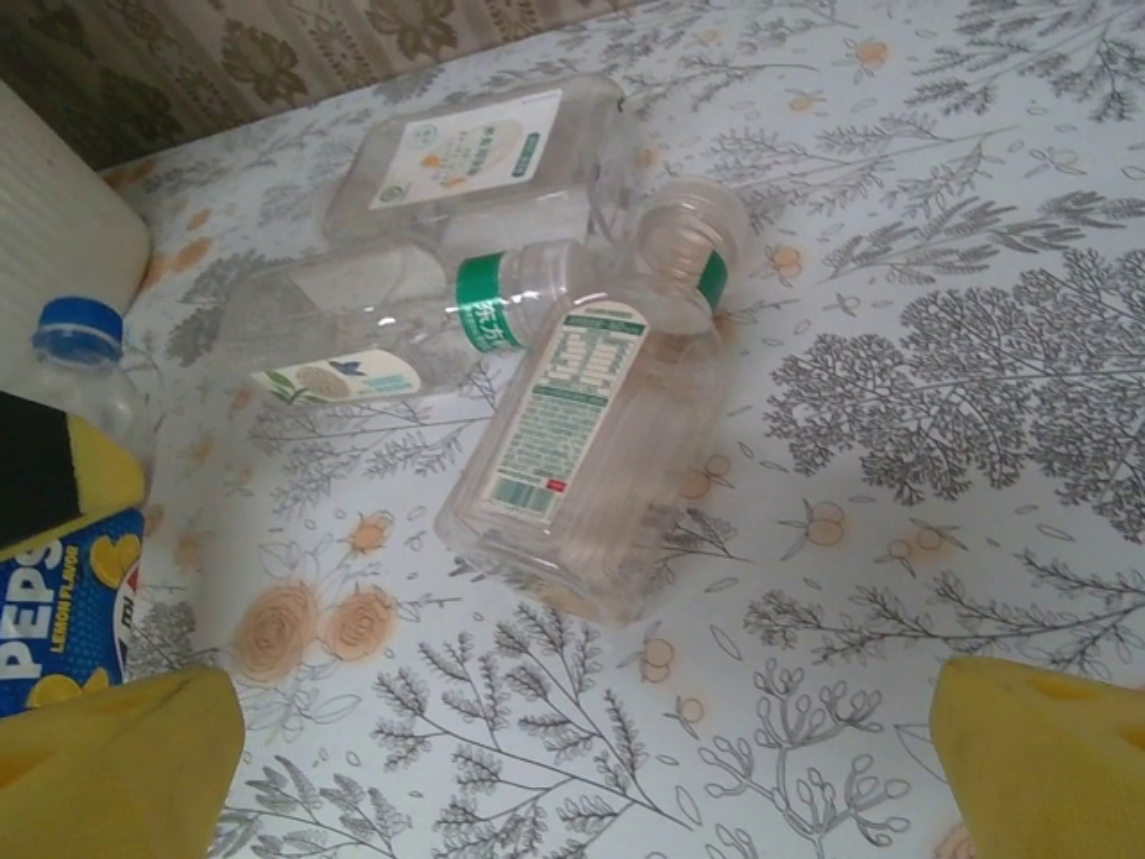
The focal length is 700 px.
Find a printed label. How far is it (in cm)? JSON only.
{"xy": [585, 362], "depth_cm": 21.8}
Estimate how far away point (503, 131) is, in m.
0.315
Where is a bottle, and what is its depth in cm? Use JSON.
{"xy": [360, 323], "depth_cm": 28.1}
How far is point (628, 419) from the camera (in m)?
0.208
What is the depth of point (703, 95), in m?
0.360
